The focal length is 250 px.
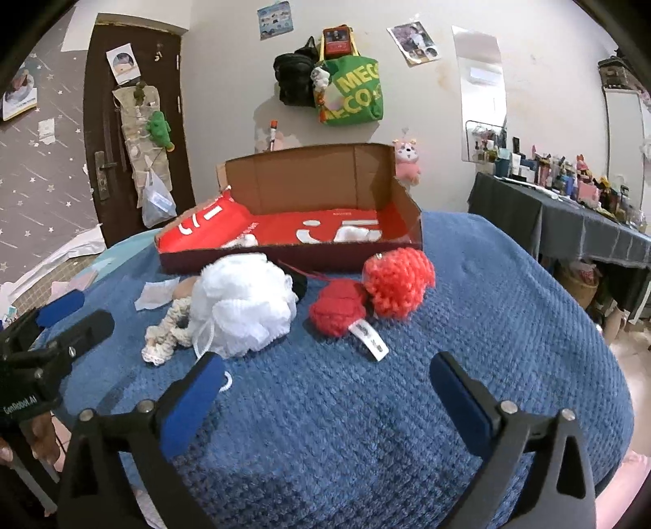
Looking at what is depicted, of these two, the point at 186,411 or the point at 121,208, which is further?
the point at 121,208

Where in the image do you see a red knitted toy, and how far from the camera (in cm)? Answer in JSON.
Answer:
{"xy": [391, 285], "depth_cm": 19.0}

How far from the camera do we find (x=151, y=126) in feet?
3.073

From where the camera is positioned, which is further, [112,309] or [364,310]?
[112,309]

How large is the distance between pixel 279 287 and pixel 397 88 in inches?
53.53

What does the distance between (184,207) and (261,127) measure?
0.746 metres

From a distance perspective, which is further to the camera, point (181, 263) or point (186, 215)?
point (186, 215)

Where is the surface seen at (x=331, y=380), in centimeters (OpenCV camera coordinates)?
(0.4, 6.7, 16.1)

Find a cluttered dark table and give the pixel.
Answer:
(570, 212)

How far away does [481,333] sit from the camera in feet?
0.588

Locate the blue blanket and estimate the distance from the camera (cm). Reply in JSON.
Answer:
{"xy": [366, 407], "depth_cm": 13.9}

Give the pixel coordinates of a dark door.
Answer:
[105, 101]

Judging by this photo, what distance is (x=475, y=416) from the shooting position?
0.207ft

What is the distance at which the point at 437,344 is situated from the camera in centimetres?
17.8

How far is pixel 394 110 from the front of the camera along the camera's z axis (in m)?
1.053

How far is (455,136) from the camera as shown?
3.438 ft

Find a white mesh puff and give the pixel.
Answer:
[240, 305]

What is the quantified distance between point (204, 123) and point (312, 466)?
1.786 metres

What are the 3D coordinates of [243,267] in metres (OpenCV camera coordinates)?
(-0.062, -0.011, 0.179)

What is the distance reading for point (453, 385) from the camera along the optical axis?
0.269ft

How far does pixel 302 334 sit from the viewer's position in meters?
0.205

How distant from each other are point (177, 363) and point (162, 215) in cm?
128.5

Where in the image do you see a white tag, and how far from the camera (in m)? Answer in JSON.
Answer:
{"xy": [372, 336], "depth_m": 0.178}
